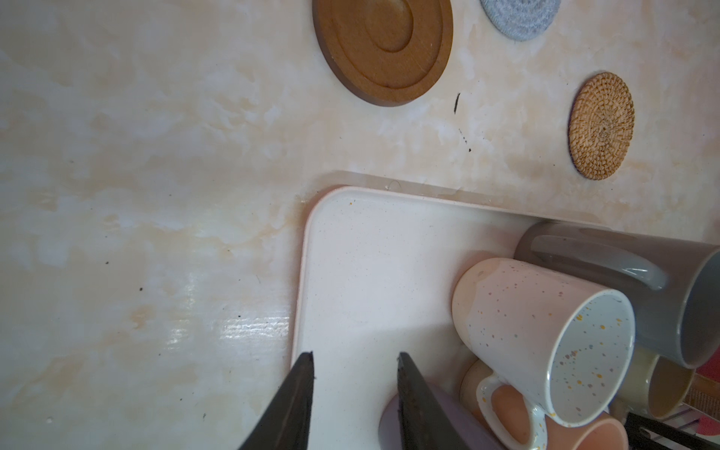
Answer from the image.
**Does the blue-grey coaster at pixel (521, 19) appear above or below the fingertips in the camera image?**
Above

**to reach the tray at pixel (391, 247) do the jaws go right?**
Yes

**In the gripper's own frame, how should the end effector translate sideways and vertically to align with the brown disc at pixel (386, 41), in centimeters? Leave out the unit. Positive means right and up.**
[+2.7, +11.5]

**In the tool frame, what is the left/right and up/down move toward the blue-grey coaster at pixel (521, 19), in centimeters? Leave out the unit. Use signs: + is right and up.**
[+15.3, +13.7]

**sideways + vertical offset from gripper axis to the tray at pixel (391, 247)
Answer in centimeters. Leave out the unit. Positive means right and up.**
[+3.3, -2.6]

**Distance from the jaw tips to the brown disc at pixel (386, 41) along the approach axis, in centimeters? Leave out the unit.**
16.1

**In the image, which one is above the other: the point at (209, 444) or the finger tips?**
The finger tips

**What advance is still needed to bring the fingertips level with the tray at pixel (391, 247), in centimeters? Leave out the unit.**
11.7

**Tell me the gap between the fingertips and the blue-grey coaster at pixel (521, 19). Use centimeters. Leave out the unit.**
29.6

